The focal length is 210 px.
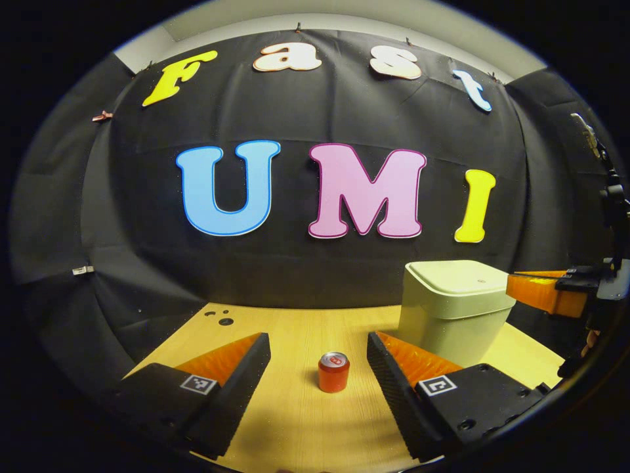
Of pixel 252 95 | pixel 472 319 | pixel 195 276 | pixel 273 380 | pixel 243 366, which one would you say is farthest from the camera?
pixel 195 276

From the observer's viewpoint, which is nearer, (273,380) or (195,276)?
(273,380)

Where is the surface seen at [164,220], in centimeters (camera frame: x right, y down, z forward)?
(-51.6, -6.7, 58.6)

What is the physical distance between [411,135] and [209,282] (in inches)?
34.68

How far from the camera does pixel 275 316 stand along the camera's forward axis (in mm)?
678

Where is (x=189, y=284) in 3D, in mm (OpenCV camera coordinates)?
(-466, 197, 664)

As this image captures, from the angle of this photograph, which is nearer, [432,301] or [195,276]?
[432,301]

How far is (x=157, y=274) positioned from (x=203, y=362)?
763 mm

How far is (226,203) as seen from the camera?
586 millimetres

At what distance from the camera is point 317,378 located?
386mm

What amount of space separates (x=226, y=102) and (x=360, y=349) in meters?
0.94

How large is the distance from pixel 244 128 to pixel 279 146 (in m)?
0.14

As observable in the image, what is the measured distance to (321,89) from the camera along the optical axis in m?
0.51

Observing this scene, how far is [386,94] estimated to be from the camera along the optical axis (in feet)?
1.65

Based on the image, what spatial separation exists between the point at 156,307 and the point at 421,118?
123.3cm

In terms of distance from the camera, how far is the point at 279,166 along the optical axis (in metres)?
0.57

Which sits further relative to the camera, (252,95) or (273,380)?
(252,95)

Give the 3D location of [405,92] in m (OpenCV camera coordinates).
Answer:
(0.302, -0.554, 0.502)

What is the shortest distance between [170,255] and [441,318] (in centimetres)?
80.0

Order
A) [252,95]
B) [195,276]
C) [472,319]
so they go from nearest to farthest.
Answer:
[472,319] → [252,95] → [195,276]

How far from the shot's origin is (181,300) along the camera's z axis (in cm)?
67.4

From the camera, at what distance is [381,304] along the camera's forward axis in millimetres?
698

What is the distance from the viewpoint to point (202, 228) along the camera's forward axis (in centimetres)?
59.6
